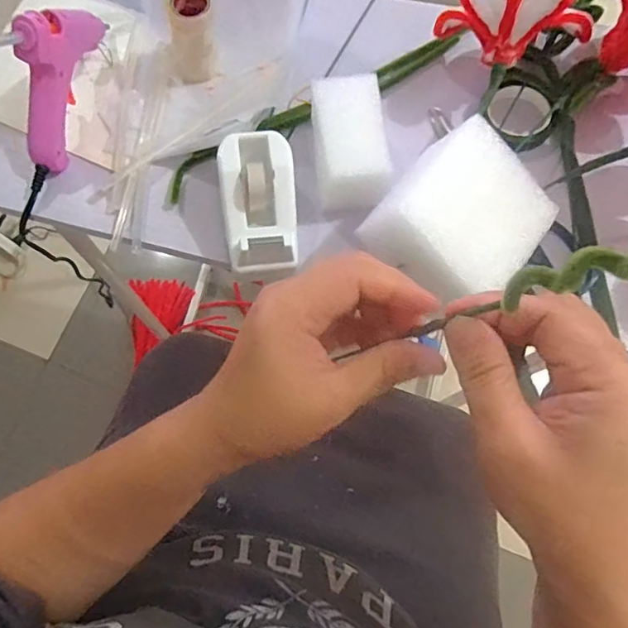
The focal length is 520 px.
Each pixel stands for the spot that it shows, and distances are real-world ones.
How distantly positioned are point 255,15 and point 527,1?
202mm

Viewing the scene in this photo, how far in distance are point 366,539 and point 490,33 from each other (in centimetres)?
44.3

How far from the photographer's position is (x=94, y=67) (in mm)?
432

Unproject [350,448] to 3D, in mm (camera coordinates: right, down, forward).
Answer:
(35, 135, 533)

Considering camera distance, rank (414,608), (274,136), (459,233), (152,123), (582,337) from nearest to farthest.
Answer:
1. (582,337)
2. (459,233)
3. (274,136)
4. (152,123)
5. (414,608)

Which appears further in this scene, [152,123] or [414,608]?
[414,608]

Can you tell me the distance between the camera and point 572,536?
203mm

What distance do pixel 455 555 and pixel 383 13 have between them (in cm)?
49.4

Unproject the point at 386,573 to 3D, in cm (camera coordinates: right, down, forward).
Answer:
(6.6, 24.1, 49.2)

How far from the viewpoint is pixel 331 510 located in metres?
0.51

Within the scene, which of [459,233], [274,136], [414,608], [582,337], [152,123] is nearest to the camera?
[582,337]

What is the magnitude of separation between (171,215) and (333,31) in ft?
0.70

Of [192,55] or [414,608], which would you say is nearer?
[192,55]

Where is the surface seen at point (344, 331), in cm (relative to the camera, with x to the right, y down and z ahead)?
(1.5, 0.9, 27.9)

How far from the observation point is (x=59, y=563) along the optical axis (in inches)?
10.75

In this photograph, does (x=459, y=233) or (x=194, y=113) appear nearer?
(x=459, y=233)

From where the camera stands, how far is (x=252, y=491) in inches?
19.49

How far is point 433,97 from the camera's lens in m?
0.45

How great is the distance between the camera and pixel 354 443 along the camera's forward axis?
53.5 centimetres

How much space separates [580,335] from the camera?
209mm

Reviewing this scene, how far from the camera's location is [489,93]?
404mm

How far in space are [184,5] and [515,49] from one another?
246mm

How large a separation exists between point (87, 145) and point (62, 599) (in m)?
0.33
